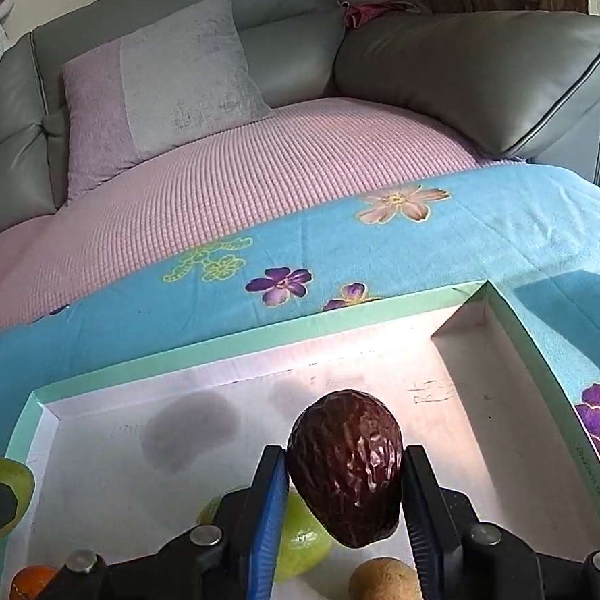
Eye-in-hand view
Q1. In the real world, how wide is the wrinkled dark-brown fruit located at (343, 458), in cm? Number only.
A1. 3.1

